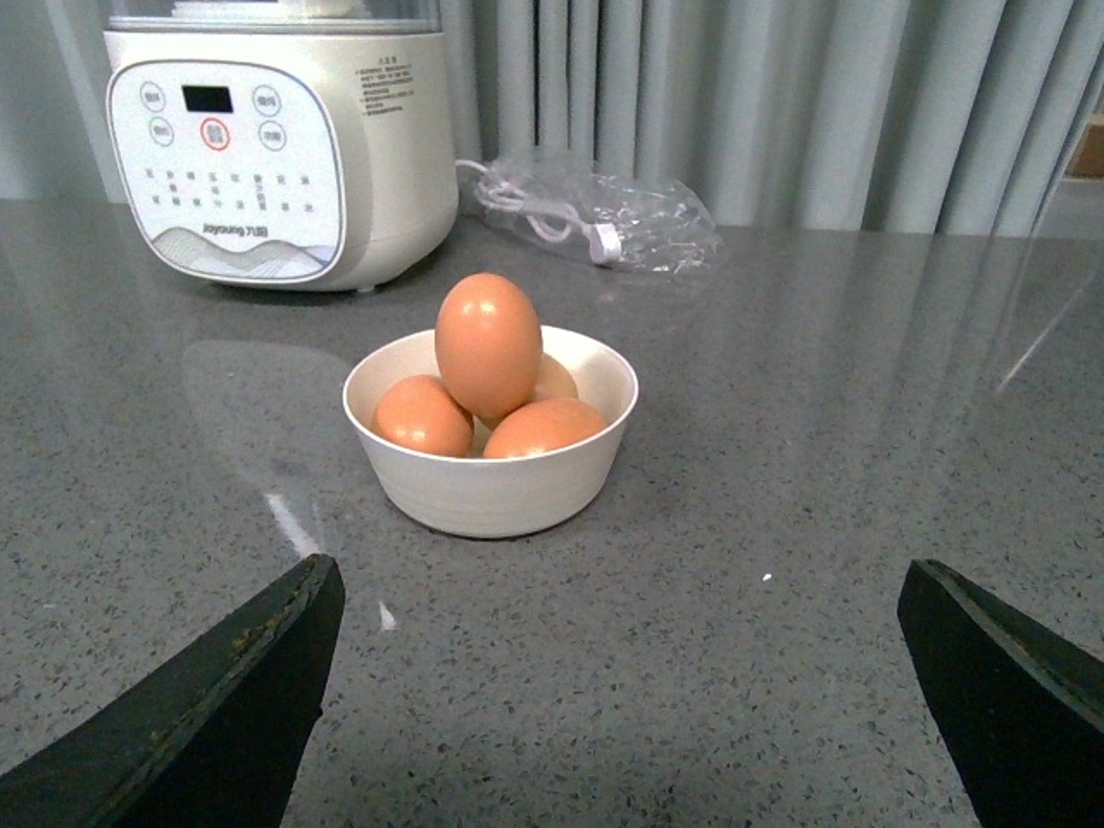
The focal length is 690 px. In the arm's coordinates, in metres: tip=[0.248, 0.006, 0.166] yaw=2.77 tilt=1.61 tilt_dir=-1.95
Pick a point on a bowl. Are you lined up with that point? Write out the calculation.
Bowl: at (492, 492)
Spot straight below the gripper: below the picture
Offset right in the picture ≈ -0.032 m
Offset up in the picture ≈ 0.128 m
Picture right, in the arm's axes = (cos(yaw), sin(yaw)) = (cos(2.77), sin(2.77)) = (-0.932, 0.363)
Picture up, in the arm's axes = (-sin(yaw), cos(yaw)) = (-0.363, -0.932)
Move = offset right * picture right + offset up * picture up = -0.032 * (-0.932, 0.363) + 0.128 * (-0.363, -0.932) = (-0.017, -0.131) m
New position = tip + move = (0.248, 0.006) + (-0.017, -0.131) = (0.231, -0.125) m
Distance to move = sqrt((-0.017)^2 + (-0.131)^2) = 0.132 m
Lined up (within 0.02 m)? 0.132 >= 0.02, so no
